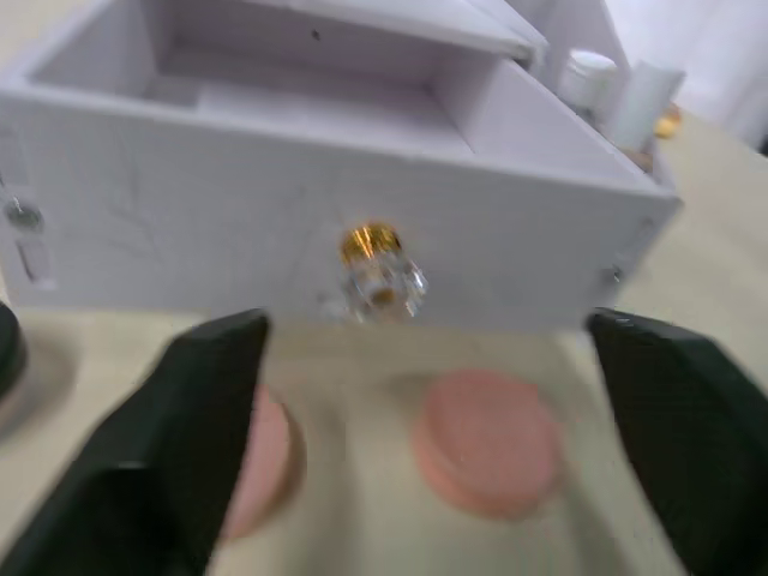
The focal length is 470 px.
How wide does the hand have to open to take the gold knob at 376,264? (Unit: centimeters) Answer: 1.6
